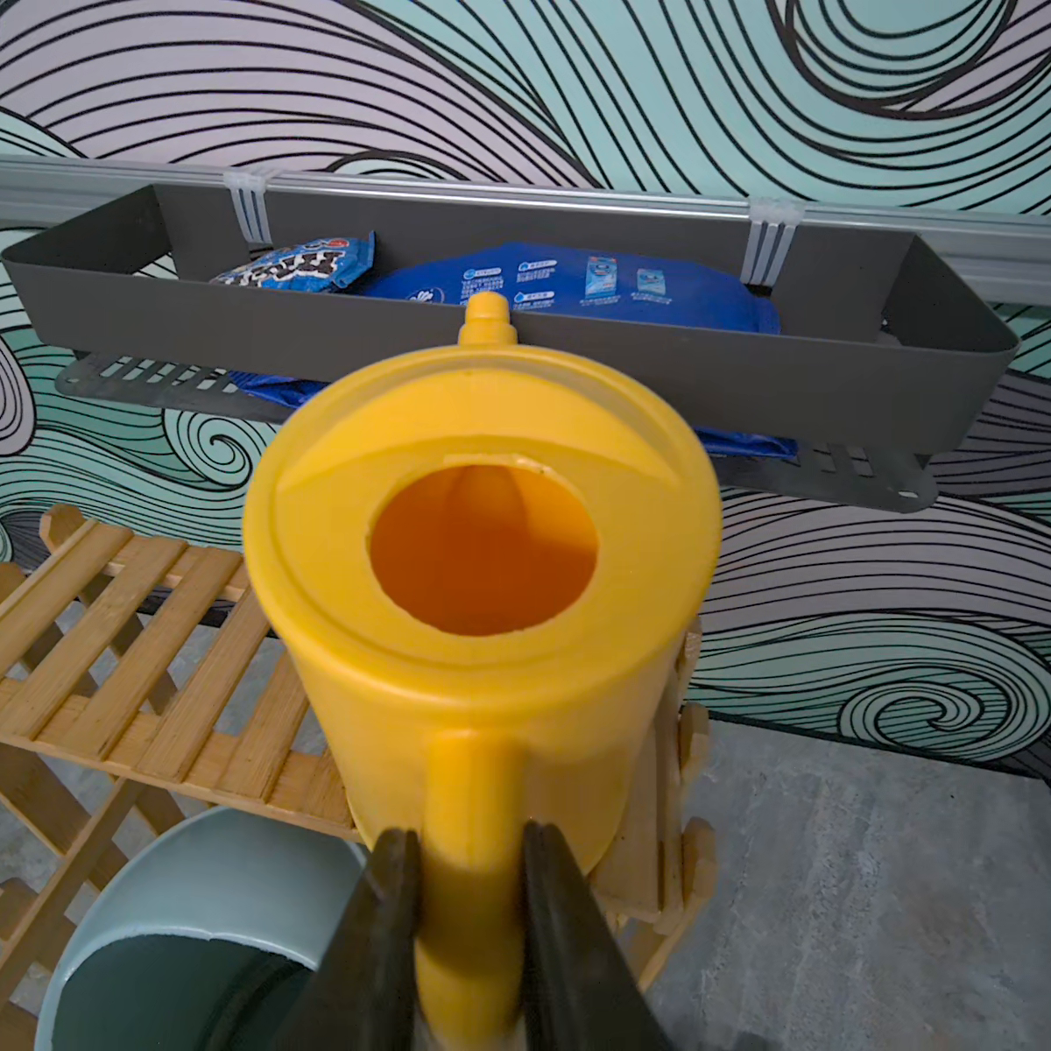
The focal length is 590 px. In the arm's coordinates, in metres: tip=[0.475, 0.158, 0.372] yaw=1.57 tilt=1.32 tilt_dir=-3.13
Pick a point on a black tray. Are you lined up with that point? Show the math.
Black tray: pixel (694, 365)
Spot straight below the gripper: (461, 855)
Error right in the picture ≈ 0.082 m
Error up in the picture ≈ 0.154 m
Picture right, in the arm's axes = (cos(yaw), sin(yaw)) = (cos(1.57), sin(1.57)) = (0.001, 1.000)
Picture up, in the arm's axes = (-sin(yaw), cos(yaw)) = (-1.000, 0.001)
Move = error right · picture right + error up · picture up = 0.082 · (0.001, 1.000) + 0.154 · (-1.000, 0.001) = (-0.154, 0.082) m
New position = tip + move = (0.475, 0.158) + (-0.154, 0.082) = (0.321, 0.240) m
Distance to move = √((-0.154)² + 0.082²) = 0.174 m
Lined up (within 0.02 m)? 0.174 ≥ 0.02, so no
